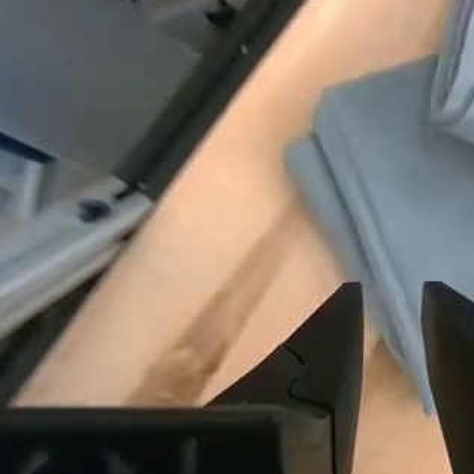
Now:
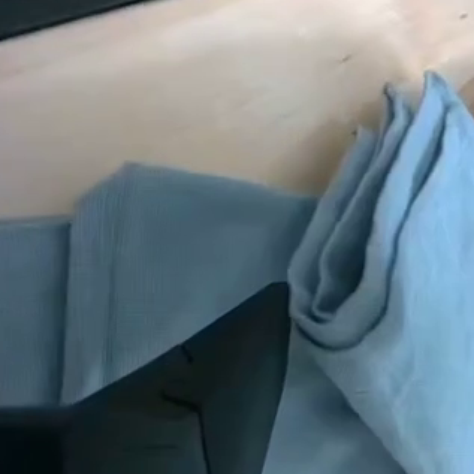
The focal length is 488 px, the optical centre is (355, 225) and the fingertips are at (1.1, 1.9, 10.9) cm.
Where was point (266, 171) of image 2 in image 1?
[419, 49]
